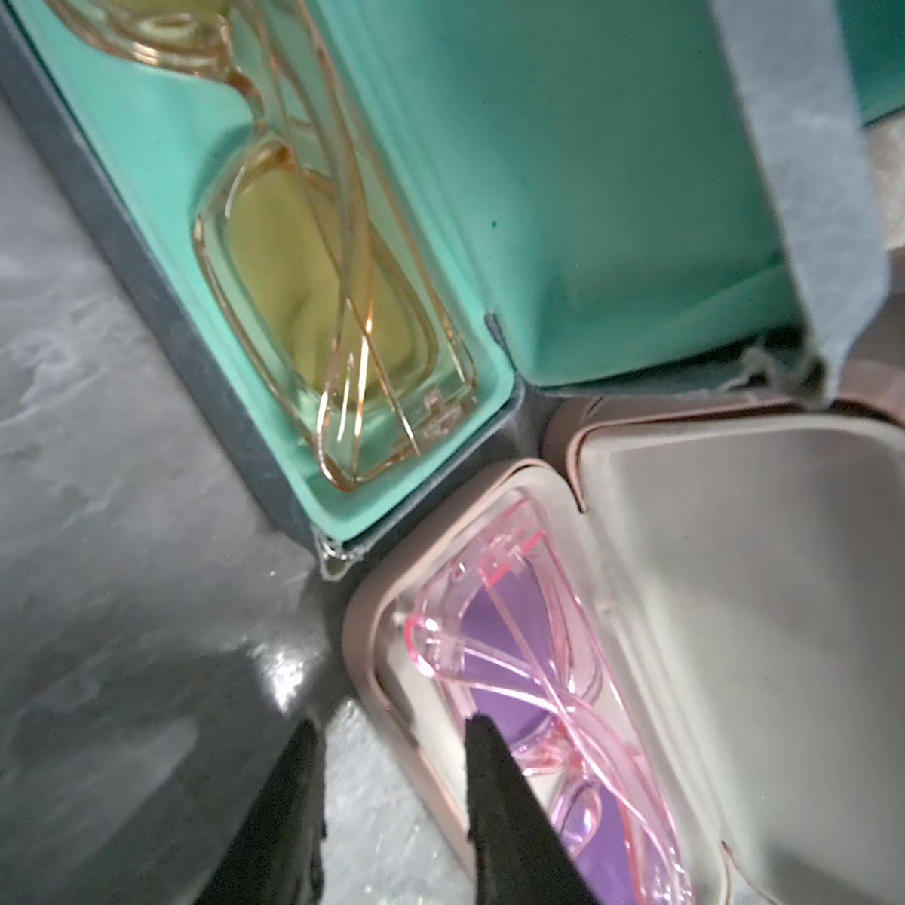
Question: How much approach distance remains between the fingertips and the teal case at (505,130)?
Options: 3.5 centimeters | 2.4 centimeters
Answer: 3.5 centimeters

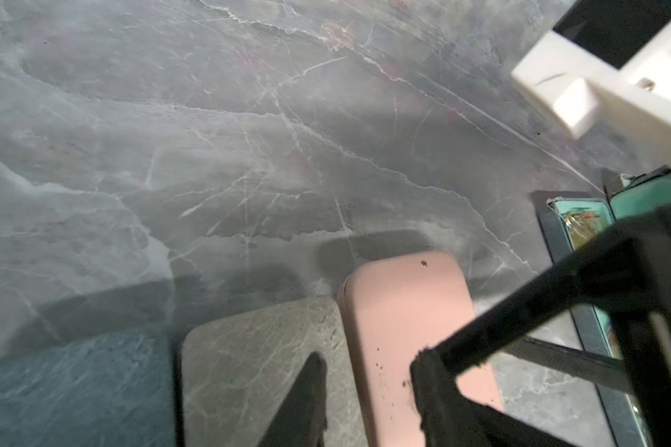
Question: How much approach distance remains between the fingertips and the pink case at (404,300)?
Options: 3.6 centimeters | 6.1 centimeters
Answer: 6.1 centimeters

